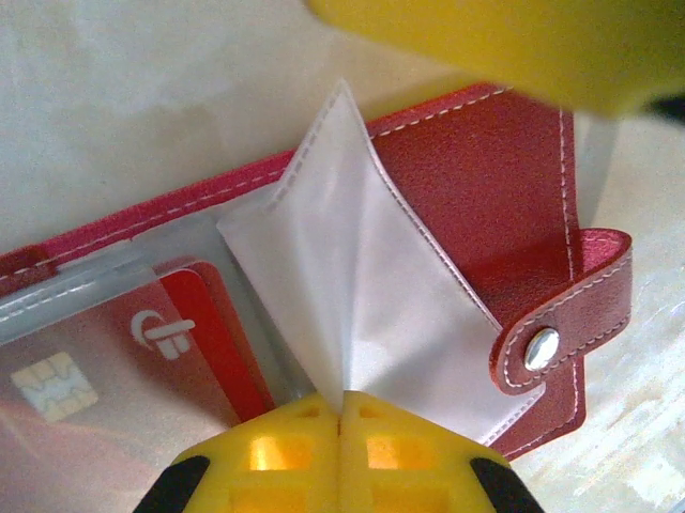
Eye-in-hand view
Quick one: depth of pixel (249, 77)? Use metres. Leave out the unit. 0.070
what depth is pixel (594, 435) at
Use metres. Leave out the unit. 0.143
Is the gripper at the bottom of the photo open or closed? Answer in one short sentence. The gripper is closed, with its fingers together on a clear plastic sleeve.
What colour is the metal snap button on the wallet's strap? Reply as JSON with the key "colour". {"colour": "silver"}
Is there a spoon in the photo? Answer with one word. No
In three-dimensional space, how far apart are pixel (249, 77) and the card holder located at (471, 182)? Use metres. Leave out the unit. 0.049
